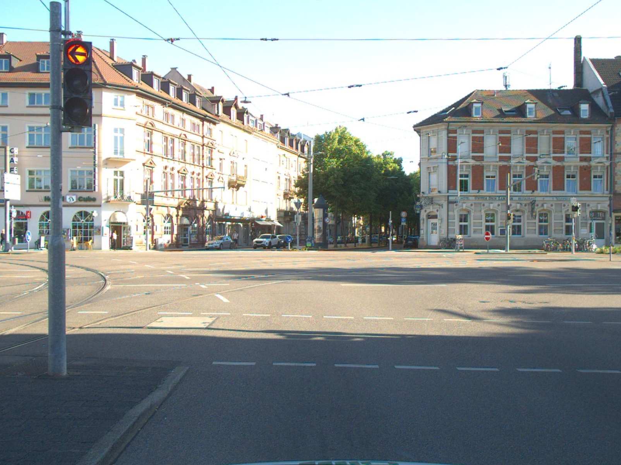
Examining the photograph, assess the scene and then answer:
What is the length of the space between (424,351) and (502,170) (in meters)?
53.0

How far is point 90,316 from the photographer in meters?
10.3

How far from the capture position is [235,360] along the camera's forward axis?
719cm

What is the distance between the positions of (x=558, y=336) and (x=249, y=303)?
5.79 metres

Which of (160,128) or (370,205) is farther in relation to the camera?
(370,205)

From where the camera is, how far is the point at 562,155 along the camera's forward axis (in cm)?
5787

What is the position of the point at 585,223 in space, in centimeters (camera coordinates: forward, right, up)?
(5793, 2548, 77)

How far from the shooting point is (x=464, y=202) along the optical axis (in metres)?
57.6

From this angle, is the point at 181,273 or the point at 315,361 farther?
the point at 181,273

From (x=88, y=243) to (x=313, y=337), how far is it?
52307mm

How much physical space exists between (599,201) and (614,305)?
162ft

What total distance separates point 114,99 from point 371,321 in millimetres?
52728

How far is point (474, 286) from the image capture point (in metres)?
16.6

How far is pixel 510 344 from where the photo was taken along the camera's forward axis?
8578 mm

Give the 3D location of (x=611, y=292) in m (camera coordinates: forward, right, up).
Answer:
(15.43, 7.44, -1.41)

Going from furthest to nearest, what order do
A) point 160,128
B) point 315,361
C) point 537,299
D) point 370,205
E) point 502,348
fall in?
point 370,205 > point 160,128 > point 537,299 > point 502,348 > point 315,361

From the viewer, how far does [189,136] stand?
230 ft

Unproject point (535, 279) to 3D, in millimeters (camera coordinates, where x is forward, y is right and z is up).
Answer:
(18751, 6751, -1351)

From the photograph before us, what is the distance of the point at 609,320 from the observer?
10.9m

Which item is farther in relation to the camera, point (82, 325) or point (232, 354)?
point (82, 325)

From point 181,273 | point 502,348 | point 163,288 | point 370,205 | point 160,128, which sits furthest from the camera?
point 370,205

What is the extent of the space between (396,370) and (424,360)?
61 centimetres

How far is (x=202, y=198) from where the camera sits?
73398mm
